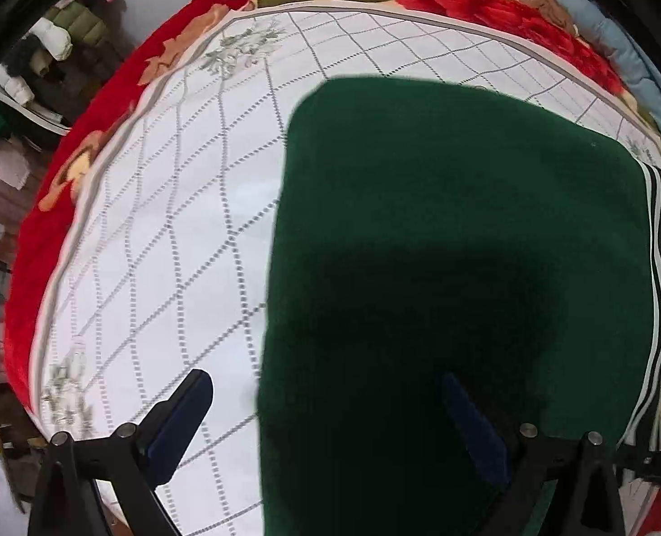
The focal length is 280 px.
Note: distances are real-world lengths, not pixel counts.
Distance between point (374, 181) and point (174, 373) please Just about 0.184 m.
Distance between point (388, 60) and point (372, 62) please Just about 0.019 m.
Distance between point (106, 326) and point (220, 396) please Just about 0.144 m.
Quick one: depth of point (372, 62)? Its depth is about 0.233 m.
Point (145, 255) and point (374, 181): which one is nearer to the camera? That's point (374, 181).
Quick one: depth of point (174, 373)? Roughly 0.168 m.
